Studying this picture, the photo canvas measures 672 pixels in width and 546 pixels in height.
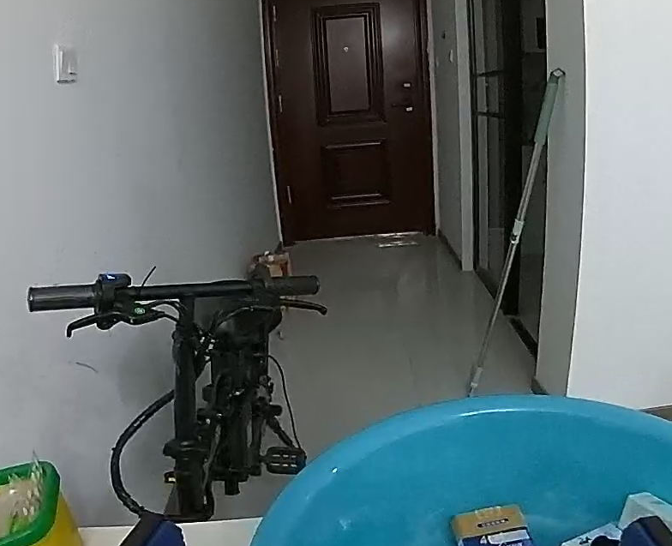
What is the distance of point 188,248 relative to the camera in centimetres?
195.3

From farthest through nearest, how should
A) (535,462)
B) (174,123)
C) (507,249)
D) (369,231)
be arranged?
(369,231) → (507,249) → (174,123) → (535,462)

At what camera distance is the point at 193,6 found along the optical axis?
2.007 m

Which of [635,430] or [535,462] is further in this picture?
[535,462]

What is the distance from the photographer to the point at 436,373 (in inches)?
84.34

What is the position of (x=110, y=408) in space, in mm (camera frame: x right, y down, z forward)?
(-569, 311, 1192)

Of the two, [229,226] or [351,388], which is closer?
[351,388]

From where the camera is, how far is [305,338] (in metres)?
2.620

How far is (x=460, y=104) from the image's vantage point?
3.035 metres

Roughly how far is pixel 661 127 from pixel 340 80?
2909 millimetres

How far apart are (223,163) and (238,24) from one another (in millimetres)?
1043

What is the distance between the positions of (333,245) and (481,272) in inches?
54.51

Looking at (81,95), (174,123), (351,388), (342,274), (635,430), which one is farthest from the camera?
(342,274)

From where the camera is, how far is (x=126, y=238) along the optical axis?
1411 mm

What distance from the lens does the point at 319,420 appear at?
1898mm

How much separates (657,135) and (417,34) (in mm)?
2812

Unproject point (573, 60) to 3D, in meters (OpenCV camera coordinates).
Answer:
(0.645, -0.636, 1.308)

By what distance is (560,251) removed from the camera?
1551 millimetres

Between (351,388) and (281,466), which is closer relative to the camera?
(281,466)

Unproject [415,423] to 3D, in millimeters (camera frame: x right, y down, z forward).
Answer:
(59, 114, 382)

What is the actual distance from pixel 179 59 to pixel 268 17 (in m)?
2.150

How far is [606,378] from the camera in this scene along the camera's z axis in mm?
1532

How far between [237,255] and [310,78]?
1800 mm
